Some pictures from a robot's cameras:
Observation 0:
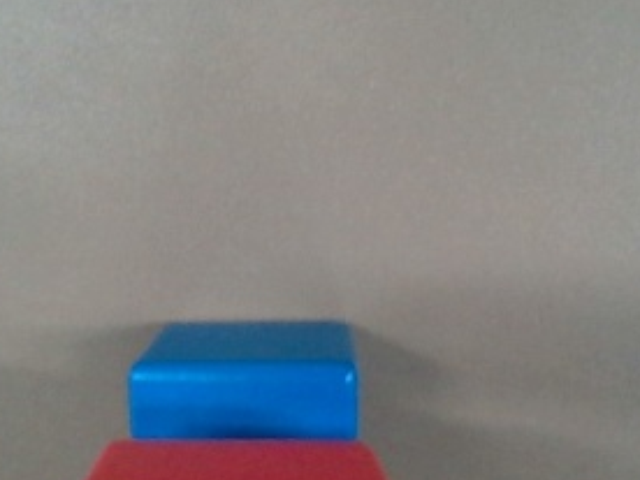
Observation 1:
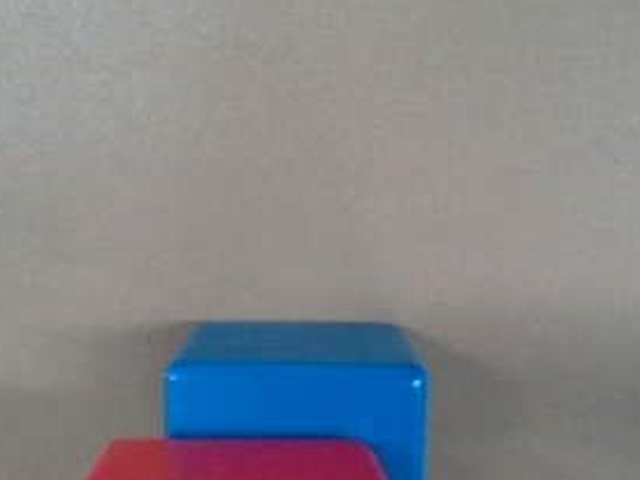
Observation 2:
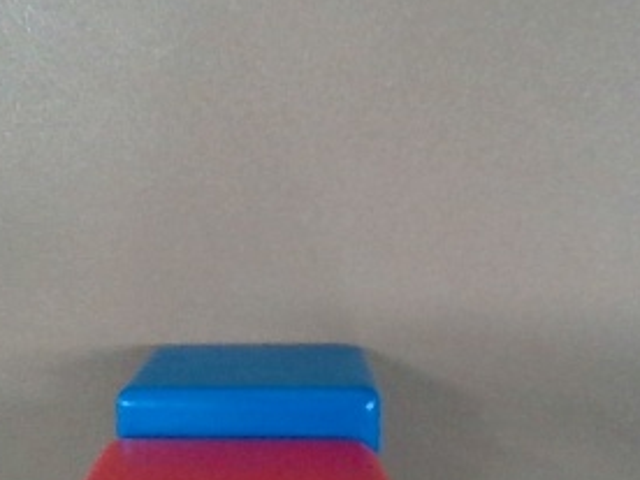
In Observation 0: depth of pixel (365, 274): 23 cm.
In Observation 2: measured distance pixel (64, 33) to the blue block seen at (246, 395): 9 cm.
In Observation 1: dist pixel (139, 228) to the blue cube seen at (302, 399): 7 cm.
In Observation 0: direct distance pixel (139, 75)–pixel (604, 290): 13 cm.
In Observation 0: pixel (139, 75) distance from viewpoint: 23 cm.
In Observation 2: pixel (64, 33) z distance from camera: 20 cm.
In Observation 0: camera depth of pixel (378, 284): 23 cm.
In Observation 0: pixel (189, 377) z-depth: 19 cm.
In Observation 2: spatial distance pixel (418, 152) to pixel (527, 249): 3 cm.
